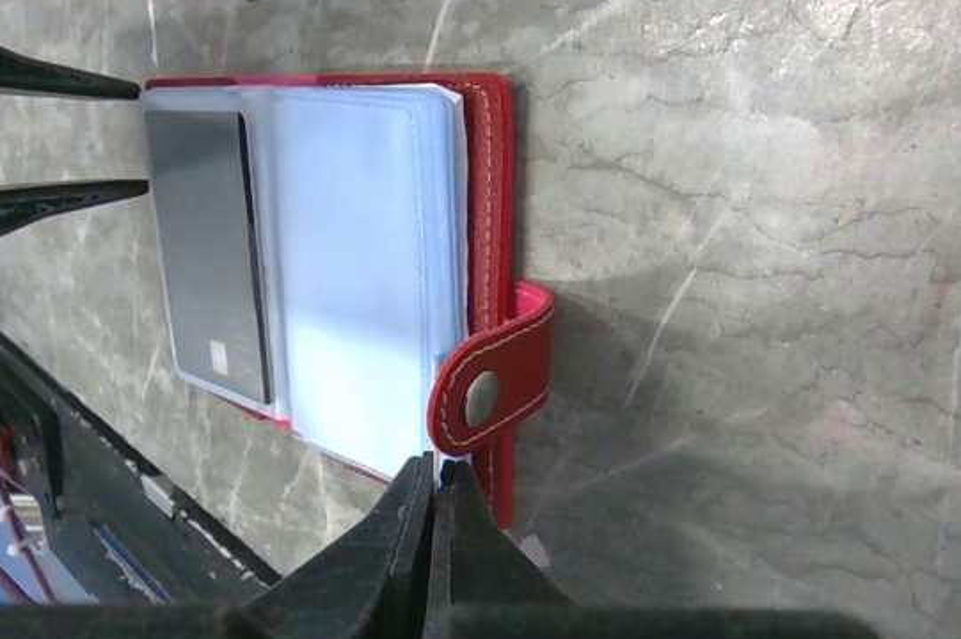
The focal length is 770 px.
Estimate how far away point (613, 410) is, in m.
0.156
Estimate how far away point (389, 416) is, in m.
0.194
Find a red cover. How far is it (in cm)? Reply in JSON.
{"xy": [503, 348], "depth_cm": 14.4}
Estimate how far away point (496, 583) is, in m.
0.084
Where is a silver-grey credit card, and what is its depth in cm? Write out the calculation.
Pixel: (196, 139)
Opposite edges: (194, 113), (222, 388)
Apparent span = sqrt((222 - 194)**2 + (388 - 113)**2) = 276 px
Physical span ~ 8.5 cm
Depth = focal length * physical span / apparent span = 770 * 8.5 / 276 = 23.7 cm
